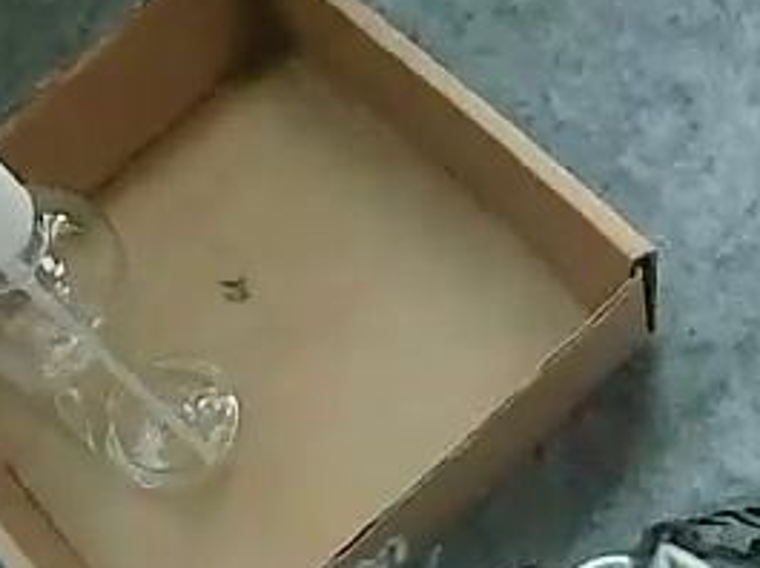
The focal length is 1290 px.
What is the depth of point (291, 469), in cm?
32.3
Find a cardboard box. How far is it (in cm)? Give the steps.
Pixel: (408, 294)
Opposite edges: (37, 90), (434, 529)
Size in pixels = sqrt((434 - 37)^2 + (529 - 90)^2) = 592 px
Actual size: about 15.2 cm
Depth = focal length * actual size / size in pixels = 1290 * 15.2 / 592 = 33.1 cm
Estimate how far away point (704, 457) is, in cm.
30.4
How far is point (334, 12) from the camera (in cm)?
33.4
